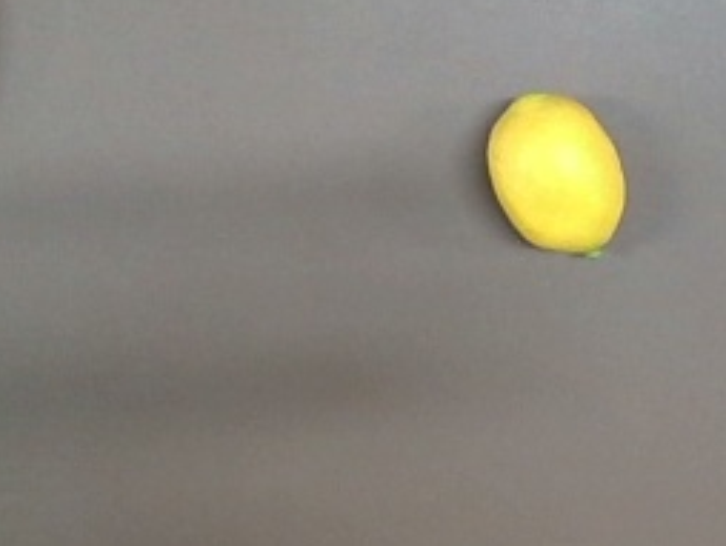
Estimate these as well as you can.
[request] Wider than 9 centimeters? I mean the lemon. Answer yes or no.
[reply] No.
